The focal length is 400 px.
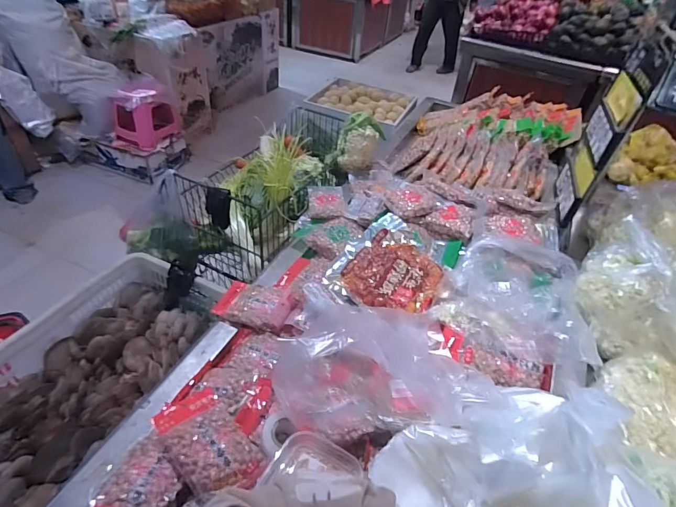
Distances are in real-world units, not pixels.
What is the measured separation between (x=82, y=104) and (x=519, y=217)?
248.6cm

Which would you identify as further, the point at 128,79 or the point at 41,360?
the point at 128,79

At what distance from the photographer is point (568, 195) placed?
2.695 ft

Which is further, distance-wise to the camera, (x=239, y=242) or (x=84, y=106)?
(x=84, y=106)

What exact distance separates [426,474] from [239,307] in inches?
18.00

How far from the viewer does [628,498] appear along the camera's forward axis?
380mm

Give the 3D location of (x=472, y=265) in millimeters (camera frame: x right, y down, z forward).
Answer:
(247, 23, 729)

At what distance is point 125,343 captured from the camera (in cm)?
94.0

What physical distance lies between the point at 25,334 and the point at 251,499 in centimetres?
85.6

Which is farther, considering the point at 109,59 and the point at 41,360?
the point at 109,59

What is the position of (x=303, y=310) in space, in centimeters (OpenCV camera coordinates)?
(-6.7, 11.0, 76.2)

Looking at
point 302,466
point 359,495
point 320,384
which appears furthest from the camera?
point 320,384

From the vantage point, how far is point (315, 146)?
1453mm

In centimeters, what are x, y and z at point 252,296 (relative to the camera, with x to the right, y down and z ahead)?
(-17.6, 8.8, 81.8)

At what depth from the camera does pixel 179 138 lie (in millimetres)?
2522

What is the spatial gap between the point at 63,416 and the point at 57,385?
0.066 metres

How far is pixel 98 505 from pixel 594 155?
97.3 cm

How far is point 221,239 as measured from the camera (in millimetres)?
1137

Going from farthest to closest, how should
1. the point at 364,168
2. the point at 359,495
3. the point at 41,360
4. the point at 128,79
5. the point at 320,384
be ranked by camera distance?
the point at 128,79 → the point at 364,168 → the point at 41,360 → the point at 320,384 → the point at 359,495

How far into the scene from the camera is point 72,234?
192.5 cm

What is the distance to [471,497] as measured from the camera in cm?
51.1

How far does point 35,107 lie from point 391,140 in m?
1.990

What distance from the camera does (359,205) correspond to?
100.6 centimetres
